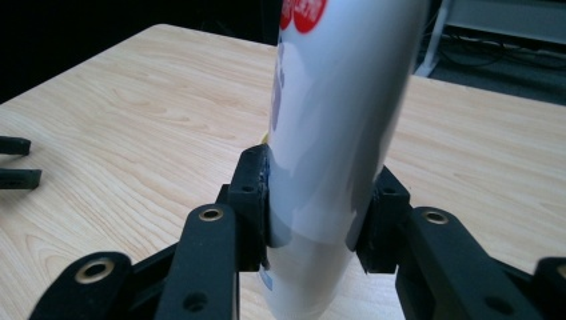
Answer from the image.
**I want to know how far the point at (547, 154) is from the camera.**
About 31.0 cm.

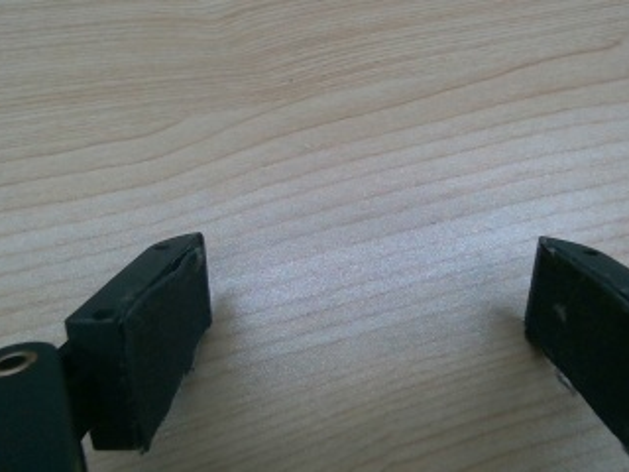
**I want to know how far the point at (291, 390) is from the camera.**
About 10.5 cm.

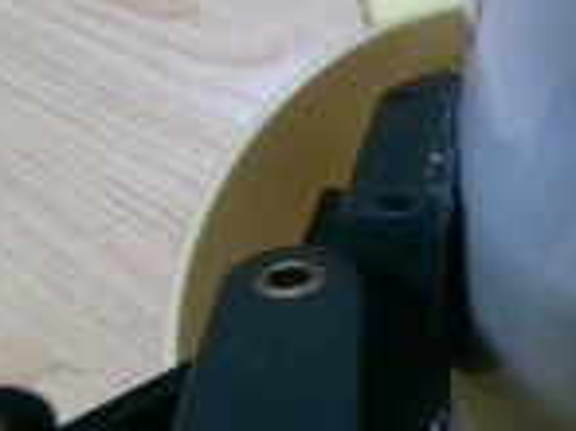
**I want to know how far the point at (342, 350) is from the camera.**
About 6.6 cm.

